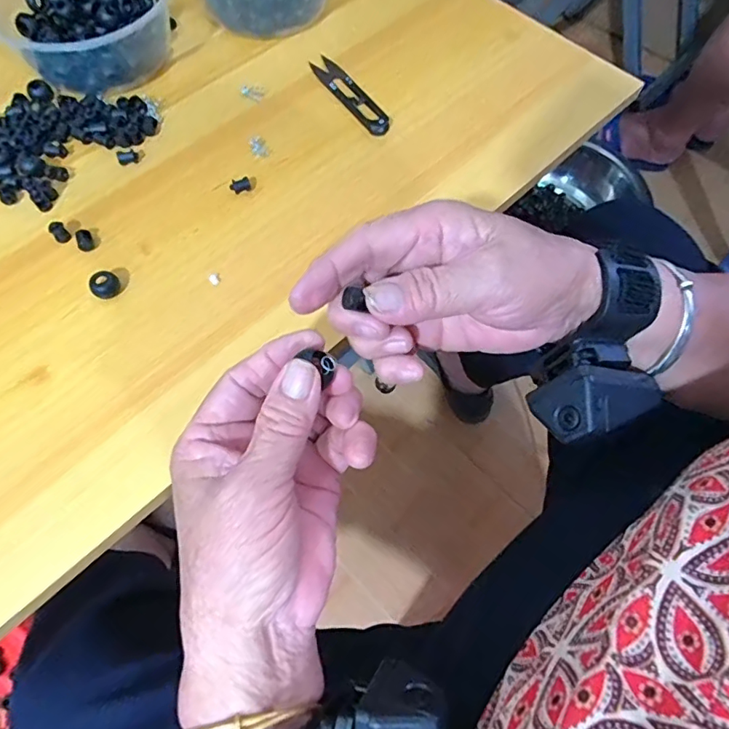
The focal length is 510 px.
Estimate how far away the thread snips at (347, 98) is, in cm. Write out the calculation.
Edges: (311, 62), (383, 136)
Real size ≈ 8.2 cm
Size in the image = √((383 - 311)² + (136 - 62)²) = 103 px
Depth = focal length · real size / size in the image = 510 · 8.2 / 103 = 40.6 cm
